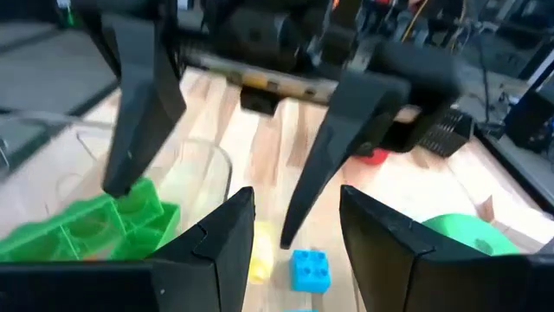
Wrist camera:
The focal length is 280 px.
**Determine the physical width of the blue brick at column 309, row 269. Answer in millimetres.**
Around 37 mm across.

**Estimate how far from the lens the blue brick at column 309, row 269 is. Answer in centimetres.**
26 cm, roughly.

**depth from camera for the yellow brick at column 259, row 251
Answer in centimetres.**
I'd say 28 cm.

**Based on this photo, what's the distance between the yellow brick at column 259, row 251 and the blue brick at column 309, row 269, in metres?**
Straight line: 0.06 m.

